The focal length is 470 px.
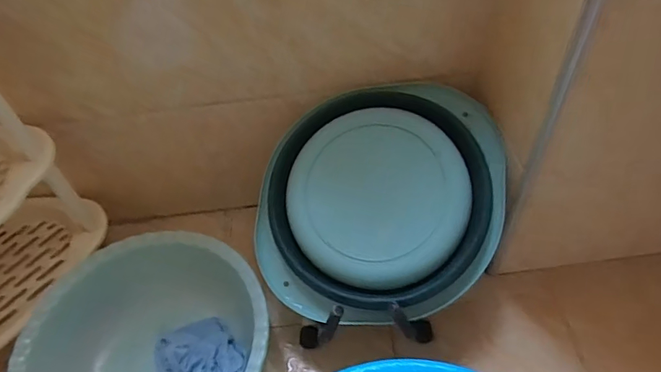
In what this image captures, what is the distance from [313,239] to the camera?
70.8 cm

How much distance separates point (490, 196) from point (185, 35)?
0.51 meters

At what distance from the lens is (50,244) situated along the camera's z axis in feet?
2.94

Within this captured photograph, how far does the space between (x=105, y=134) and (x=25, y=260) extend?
0.914 ft

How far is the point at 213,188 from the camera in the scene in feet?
3.15

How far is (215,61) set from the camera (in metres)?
0.75

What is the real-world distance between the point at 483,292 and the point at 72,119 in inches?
30.93

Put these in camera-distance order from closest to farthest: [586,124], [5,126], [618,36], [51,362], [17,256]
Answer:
1. [618,36]
2. [586,124]
3. [5,126]
4. [51,362]
5. [17,256]

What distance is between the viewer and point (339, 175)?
2.288 ft

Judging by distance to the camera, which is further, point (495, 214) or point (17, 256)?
point (17, 256)

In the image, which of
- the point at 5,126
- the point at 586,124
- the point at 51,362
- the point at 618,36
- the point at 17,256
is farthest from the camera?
the point at 17,256

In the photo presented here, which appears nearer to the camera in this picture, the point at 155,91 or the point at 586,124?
the point at 586,124

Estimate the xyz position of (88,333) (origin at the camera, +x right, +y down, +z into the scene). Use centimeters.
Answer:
(-39.9, 24.3, 77.6)

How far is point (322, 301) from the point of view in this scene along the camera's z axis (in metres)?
0.71

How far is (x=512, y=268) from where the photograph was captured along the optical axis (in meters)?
0.83

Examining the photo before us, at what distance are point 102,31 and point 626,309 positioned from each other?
0.94 metres

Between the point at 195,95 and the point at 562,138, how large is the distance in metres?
0.57

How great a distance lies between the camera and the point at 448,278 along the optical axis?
0.66m

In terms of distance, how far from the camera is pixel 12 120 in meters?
0.67

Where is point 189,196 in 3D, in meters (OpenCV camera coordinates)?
(-0.289, 0.022, 0.965)

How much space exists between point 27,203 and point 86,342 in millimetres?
343

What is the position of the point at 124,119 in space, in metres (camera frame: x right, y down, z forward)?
(-0.364, -0.117, 0.830)

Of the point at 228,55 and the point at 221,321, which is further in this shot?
the point at 221,321
